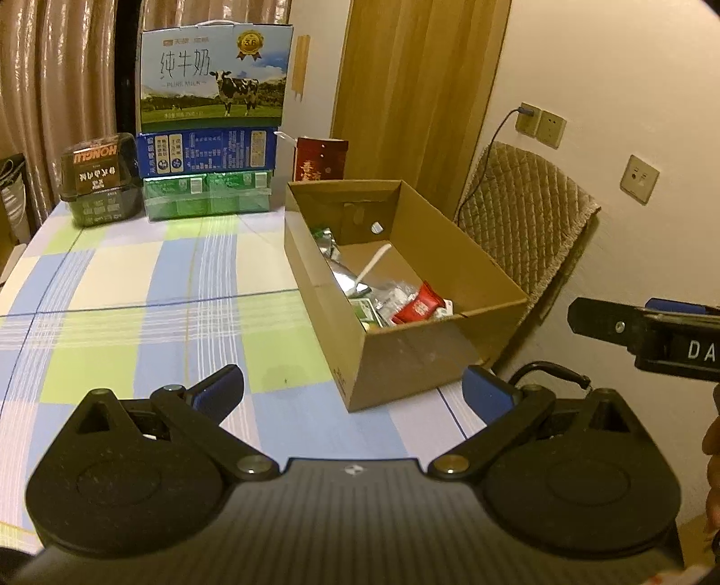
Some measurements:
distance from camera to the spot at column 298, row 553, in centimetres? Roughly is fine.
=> 4 cm
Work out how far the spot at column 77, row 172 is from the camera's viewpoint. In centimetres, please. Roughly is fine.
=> 45 cm
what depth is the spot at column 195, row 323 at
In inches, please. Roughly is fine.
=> 16 in
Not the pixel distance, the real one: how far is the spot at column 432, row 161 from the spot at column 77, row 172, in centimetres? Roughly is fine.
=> 94 cm
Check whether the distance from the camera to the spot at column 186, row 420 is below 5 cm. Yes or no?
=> no
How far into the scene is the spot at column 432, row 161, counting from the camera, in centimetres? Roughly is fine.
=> 96 cm
